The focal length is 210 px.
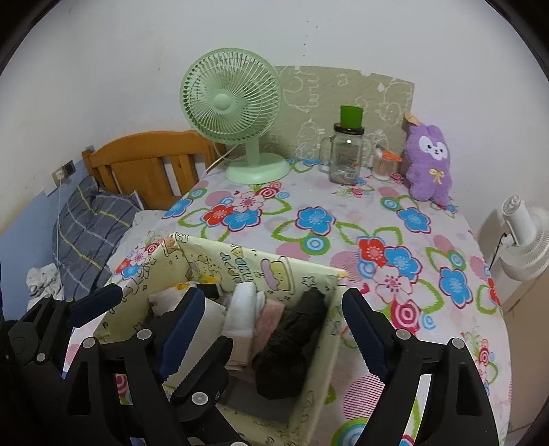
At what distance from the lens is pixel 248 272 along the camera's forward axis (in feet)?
0.697

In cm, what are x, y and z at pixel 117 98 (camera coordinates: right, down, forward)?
(-65.4, -57.4, 56.9)

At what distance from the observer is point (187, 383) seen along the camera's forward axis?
7.0 cm

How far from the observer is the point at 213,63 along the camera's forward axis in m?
0.287

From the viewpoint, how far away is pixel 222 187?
50.0 cm

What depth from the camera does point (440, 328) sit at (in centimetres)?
19.8

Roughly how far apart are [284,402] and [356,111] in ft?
1.657

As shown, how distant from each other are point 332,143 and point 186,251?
1.250 ft

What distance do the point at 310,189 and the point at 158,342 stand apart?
443 millimetres

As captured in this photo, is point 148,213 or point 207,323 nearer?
point 207,323

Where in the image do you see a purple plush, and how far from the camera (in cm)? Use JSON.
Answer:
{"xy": [431, 161], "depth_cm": 37.9}

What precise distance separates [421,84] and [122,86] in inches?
40.97

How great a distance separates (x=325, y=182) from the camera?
48.8cm

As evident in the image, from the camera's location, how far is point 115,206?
29.45 inches

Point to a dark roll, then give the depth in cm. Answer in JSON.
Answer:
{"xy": [292, 347], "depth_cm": 15.2}

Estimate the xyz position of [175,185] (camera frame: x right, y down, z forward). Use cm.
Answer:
(-40.9, -20.9, 80.3)

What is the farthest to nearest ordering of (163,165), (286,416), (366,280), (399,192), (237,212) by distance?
(163,165)
(399,192)
(237,212)
(366,280)
(286,416)

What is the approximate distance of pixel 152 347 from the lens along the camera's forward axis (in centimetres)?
6.6

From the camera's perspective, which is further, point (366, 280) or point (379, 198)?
point (379, 198)
